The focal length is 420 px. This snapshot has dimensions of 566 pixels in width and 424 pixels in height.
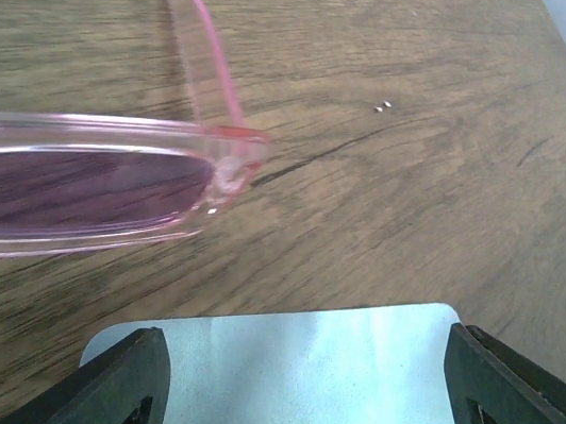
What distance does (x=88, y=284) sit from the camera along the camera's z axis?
0.099 m

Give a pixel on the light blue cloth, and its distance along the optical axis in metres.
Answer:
(280, 377), 0.119 metres

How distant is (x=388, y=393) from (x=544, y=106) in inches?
10.80

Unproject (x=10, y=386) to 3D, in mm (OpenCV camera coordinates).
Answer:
(-54, 35, 86)

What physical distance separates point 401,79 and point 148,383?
17.7 centimetres

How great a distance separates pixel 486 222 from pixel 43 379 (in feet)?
0.641

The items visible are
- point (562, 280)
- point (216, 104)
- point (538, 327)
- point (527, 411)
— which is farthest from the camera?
point (562, 280)

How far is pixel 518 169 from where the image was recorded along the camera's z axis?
0.808 feet

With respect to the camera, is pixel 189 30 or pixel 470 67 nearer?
pixel 189 30

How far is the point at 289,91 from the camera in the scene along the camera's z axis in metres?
0.156

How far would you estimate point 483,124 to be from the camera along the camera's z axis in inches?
9.36

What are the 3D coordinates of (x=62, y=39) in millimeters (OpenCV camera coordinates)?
(-60, -47, 113)

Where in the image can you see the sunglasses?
(78, 186)

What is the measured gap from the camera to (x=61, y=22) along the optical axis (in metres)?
0.115

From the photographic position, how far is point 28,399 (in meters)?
0.087

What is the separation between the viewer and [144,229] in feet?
0.362

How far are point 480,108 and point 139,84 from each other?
0.202 m

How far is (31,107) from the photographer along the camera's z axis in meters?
0.104

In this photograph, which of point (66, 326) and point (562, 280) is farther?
point (562, 280)
